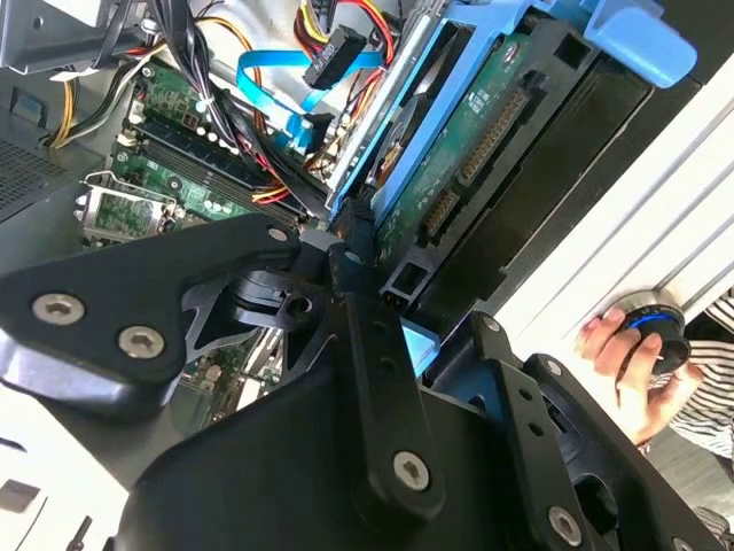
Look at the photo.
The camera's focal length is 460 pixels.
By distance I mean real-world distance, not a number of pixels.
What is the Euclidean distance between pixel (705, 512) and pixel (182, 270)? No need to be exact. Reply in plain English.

The distance separating pixel (705, 512) and pixel (182, 270) is roughly 82 cm.

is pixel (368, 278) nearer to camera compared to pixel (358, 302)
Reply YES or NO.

NO

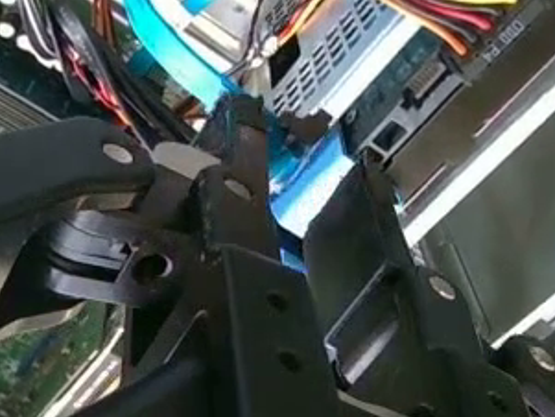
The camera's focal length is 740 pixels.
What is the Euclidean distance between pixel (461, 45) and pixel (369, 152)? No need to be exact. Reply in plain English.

The distance separating pixel (461, 45) and pixel (369, 152) is roughly 4 cm.

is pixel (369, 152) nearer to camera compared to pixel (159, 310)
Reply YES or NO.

NO

